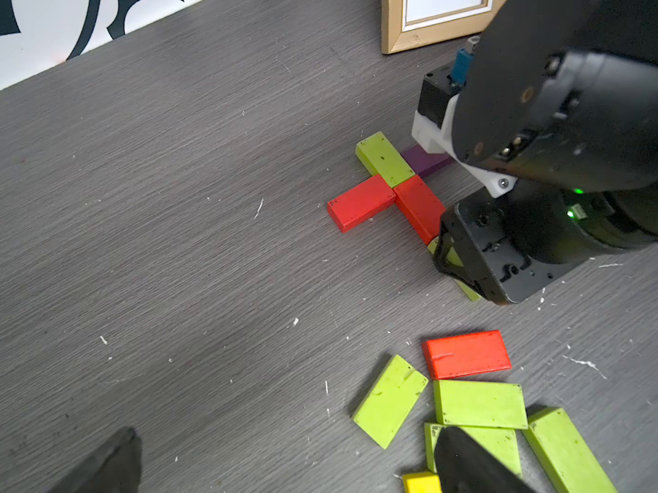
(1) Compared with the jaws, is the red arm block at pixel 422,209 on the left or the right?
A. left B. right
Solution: B
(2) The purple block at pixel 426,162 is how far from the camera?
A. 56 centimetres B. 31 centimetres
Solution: B
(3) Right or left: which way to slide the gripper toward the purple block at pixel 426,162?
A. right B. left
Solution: A
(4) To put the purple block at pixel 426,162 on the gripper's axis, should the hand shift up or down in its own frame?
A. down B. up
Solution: B
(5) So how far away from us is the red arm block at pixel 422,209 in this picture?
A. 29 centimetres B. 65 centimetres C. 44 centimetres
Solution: A
